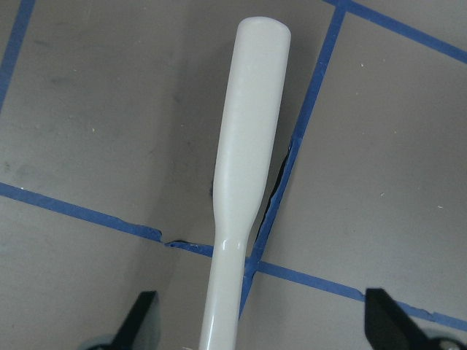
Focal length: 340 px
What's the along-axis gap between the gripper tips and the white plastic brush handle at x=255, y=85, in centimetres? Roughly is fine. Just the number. 9
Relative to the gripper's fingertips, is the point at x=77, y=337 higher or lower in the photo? lower
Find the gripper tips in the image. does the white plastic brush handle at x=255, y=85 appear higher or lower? higher
